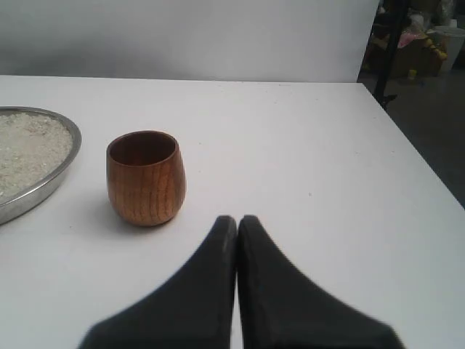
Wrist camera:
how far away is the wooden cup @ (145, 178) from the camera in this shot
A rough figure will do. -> ~32 cm
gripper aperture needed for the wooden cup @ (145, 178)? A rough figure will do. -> ~7 cm
